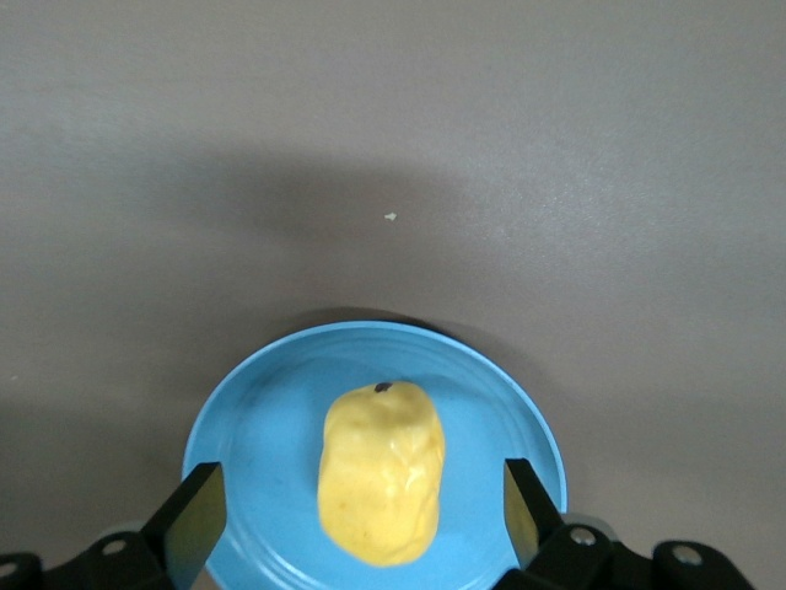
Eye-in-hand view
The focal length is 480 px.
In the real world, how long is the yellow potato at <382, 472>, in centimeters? 8 centimeters.
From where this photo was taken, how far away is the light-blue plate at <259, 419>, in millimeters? 260 millimeters.
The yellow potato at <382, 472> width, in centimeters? 6 centimeters.
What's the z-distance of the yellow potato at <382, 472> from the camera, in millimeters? 214 millimeters.
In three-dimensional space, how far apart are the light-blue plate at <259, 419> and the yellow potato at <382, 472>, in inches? 3 inches.
